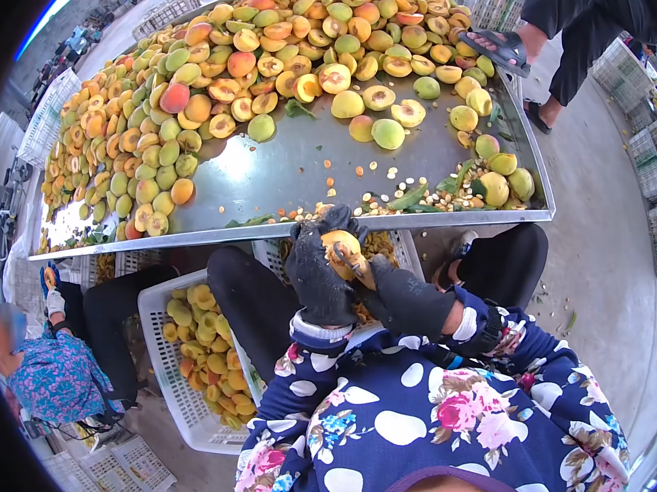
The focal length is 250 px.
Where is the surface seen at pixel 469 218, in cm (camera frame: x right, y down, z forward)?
(22.7, -4.4, 36.0)

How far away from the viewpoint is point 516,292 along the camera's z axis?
35.6 cm

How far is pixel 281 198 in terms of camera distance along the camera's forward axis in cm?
45.7

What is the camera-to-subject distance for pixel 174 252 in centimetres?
80.4

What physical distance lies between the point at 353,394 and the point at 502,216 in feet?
1.191

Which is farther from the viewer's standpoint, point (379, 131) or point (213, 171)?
point (213, 171)

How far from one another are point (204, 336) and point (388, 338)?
19.85 inches

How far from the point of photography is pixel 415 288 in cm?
26.5

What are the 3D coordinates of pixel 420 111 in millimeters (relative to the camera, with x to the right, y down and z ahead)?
(174, -265, 420)

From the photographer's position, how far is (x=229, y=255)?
15.80 inches

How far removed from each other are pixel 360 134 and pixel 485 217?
0.274m

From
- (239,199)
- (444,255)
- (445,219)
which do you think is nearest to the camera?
(445,219)

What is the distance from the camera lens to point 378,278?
0.276m

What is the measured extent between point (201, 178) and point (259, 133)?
159 mm

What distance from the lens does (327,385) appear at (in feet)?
0.926

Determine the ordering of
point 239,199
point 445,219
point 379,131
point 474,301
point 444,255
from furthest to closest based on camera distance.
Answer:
point 444,255 > point 239,199 > point 379,131 > point 445,219 > point 474,301

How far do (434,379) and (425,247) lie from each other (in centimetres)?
62.3

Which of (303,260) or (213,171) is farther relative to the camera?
(213,171)

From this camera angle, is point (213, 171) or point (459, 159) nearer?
point (459, 159)

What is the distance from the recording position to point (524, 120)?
37.8 cm

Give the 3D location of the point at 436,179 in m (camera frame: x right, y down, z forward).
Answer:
(0.197, -0.125, 0.426)

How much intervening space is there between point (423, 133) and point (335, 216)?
307mm

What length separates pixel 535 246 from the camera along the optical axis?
1.122 ft
